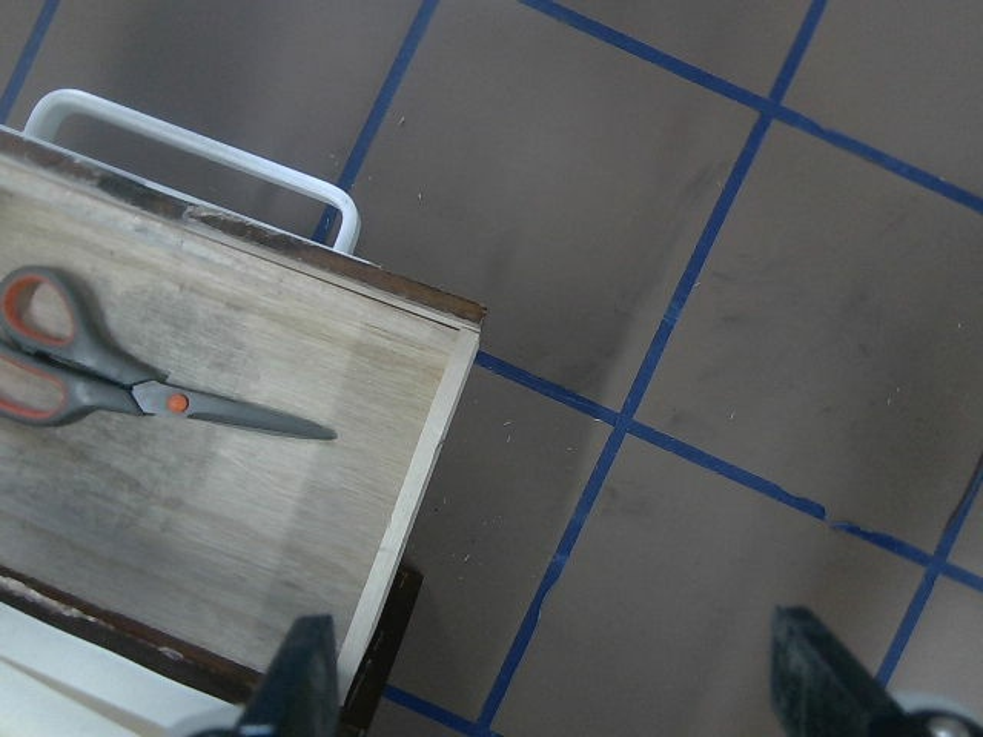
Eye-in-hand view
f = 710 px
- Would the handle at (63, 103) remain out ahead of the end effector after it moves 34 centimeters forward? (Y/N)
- N
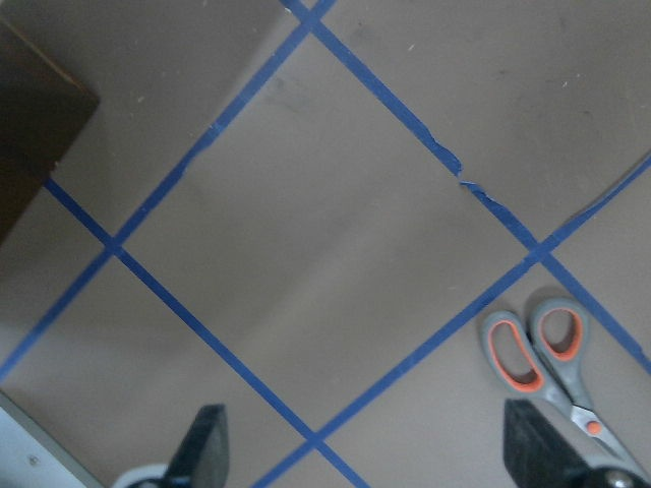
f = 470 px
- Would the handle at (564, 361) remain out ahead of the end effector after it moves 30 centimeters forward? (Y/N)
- N
